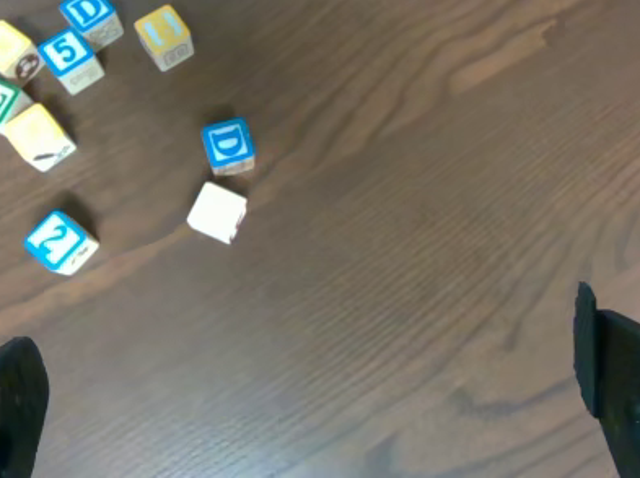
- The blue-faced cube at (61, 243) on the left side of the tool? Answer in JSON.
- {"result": true}
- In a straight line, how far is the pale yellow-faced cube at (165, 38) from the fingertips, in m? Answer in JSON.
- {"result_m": 0.342}
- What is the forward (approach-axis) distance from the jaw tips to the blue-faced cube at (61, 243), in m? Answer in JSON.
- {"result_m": 0.223}
